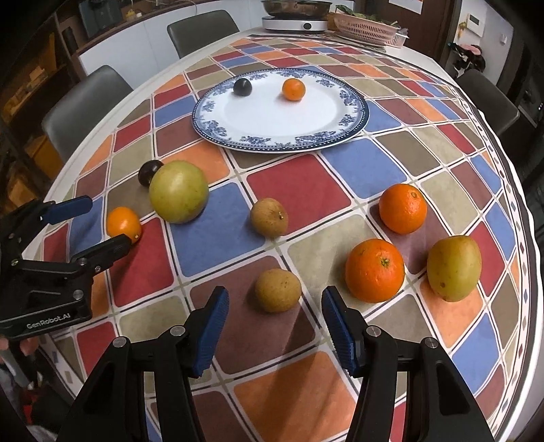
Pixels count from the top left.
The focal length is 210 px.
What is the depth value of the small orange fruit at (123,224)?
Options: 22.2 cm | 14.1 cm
14.1 cm
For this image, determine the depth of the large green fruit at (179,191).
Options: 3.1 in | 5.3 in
5.3 in
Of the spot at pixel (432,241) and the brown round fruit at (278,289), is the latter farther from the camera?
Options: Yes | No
No
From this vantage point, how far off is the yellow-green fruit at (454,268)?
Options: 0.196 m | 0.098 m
0.098 m
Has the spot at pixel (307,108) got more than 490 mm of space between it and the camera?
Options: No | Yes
No
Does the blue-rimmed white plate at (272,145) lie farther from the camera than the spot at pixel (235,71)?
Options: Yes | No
No
